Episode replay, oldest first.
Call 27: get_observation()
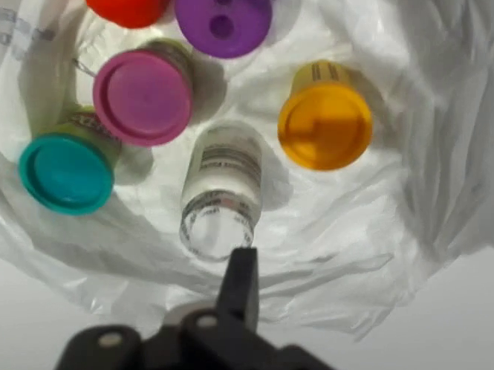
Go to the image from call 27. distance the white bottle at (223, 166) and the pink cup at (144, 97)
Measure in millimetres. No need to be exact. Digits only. 55
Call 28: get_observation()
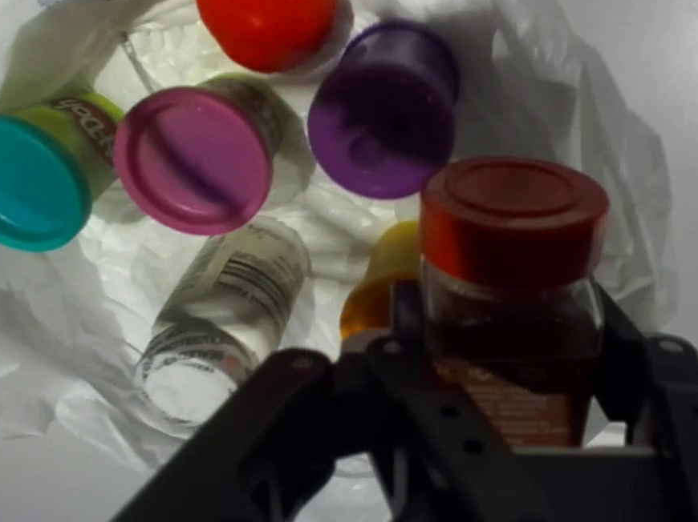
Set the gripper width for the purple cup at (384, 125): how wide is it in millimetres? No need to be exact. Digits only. 43
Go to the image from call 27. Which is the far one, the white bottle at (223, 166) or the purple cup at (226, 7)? white bottle
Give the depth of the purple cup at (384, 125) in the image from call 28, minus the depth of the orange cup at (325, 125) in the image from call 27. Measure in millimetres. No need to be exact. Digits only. -121
